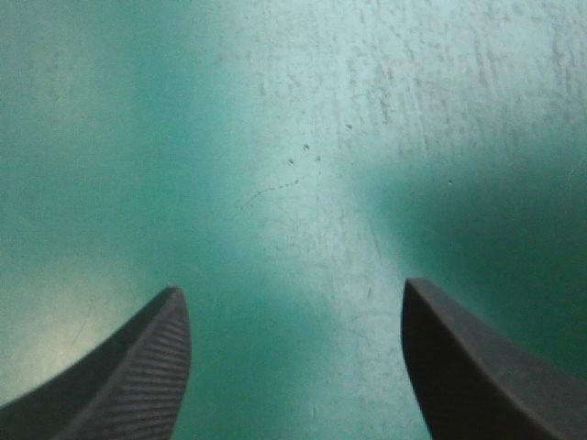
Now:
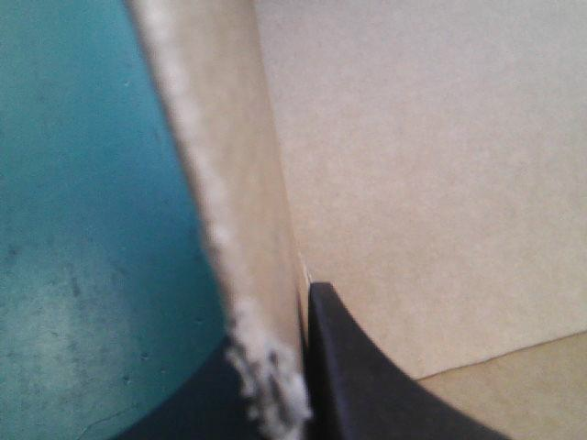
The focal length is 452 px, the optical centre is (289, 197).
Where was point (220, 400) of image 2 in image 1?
on the gripper
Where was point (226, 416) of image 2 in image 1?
on the gripper
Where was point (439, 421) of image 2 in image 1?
on the gripper
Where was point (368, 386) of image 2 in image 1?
on the gripper
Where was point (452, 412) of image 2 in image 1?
on the gripper
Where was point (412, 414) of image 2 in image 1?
on the gripper
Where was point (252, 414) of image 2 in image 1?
on the gripper
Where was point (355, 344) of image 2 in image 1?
on the gripper
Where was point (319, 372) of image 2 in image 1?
on the gripper
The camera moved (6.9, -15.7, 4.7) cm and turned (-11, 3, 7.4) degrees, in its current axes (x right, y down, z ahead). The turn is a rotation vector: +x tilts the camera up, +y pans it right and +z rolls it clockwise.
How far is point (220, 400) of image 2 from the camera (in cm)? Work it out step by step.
Same point in image 1: it moves with the camera, so can't triangulate
Estimated depth ~ 6.8 cm
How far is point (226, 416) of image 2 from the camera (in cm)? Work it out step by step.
Same point in image 1: it moves with the camera, so can't triangulate
Estimated depth ~ 6.3 cm
